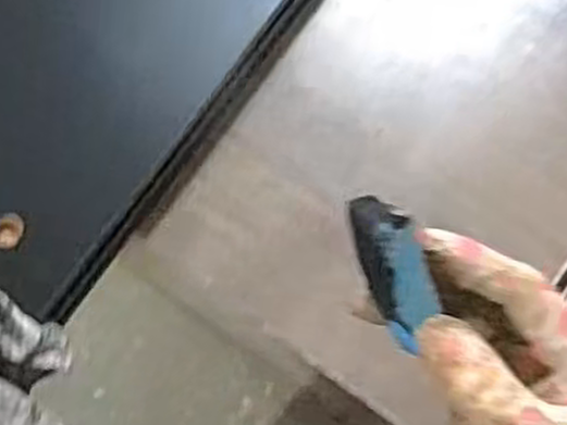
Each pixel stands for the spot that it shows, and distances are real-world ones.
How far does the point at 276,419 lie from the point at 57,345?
95.9 cm

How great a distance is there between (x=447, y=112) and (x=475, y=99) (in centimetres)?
2.0

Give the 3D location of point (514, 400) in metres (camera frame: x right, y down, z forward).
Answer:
(0.083, 0.068, 0.313)

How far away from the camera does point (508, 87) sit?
1.834ft

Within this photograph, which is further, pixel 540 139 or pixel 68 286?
pixel 540 139

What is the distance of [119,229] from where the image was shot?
0.478 meters

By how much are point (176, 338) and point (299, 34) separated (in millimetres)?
894

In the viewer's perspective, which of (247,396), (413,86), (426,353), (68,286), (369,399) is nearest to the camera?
(426,353)

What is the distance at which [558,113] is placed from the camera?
0.559 m

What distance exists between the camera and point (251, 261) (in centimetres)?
51.7

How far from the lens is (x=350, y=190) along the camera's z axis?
1.713 feet

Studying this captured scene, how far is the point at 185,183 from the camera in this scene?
1.718 ft

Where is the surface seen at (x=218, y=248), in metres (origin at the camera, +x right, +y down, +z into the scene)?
(-0.039, 0.022, 0.518)

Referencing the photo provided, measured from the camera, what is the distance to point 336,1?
56.7 centimetres

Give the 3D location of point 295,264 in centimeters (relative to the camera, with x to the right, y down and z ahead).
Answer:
(0.7, 3.1, 51.7)

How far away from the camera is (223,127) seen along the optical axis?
53.3cm

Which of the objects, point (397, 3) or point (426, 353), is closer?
point (426, 353)

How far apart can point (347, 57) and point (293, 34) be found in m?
0.037

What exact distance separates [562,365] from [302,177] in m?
0.231

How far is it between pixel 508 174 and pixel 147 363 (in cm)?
94.1

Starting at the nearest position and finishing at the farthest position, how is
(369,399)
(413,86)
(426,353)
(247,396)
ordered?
1. (426,353)
2. (369,399)
3. (413,86)
4. (247,396)

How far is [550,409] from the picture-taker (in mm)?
321

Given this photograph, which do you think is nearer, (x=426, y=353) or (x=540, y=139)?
(x=426, y=353)
